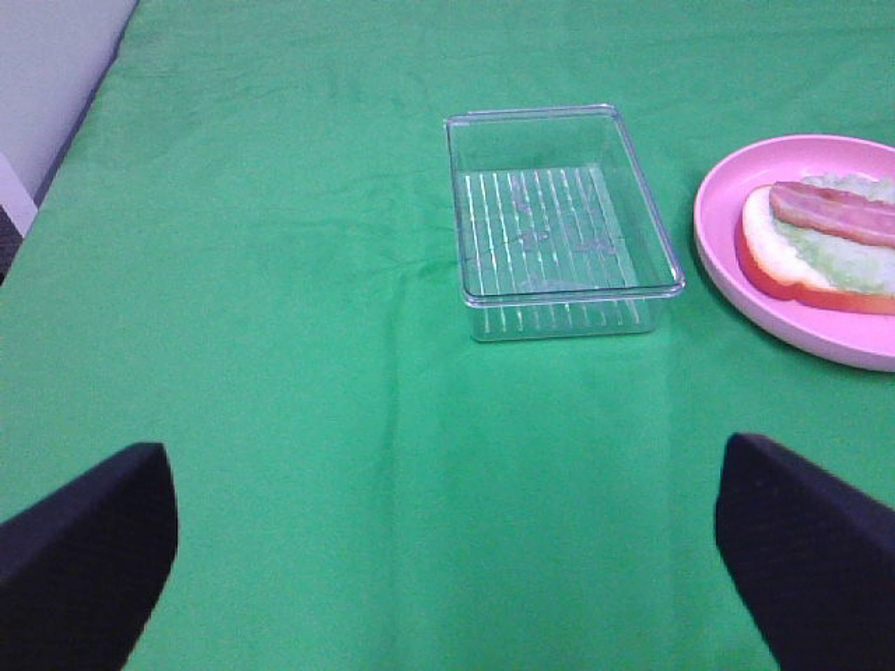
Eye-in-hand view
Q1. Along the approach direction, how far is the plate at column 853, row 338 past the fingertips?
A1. 29.7 centimetres

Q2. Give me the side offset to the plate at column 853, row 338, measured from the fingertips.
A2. 26.2 centimetres right

